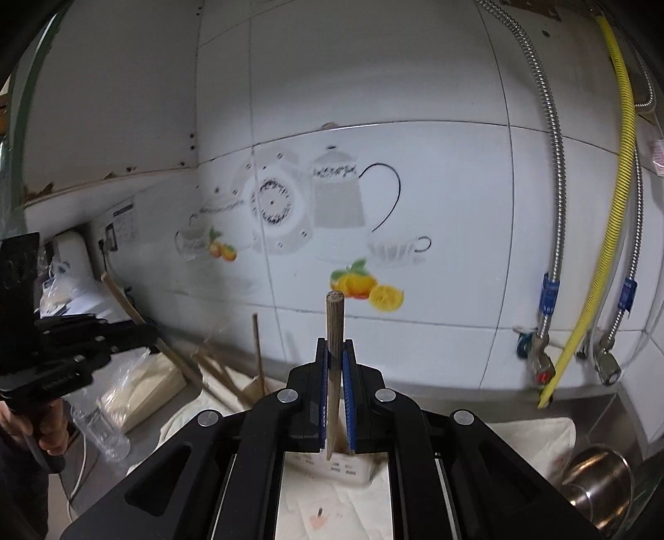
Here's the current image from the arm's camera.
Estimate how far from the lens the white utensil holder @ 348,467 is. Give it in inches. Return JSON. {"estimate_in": 10.7}
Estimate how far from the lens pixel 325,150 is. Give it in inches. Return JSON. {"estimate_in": 11.1}
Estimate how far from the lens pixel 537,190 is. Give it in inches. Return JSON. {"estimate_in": 8.0}
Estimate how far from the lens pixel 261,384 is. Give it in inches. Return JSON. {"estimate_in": 13.9}
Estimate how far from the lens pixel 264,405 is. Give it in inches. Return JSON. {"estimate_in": 2.9}
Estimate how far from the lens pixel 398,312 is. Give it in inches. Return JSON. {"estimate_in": 12.9}
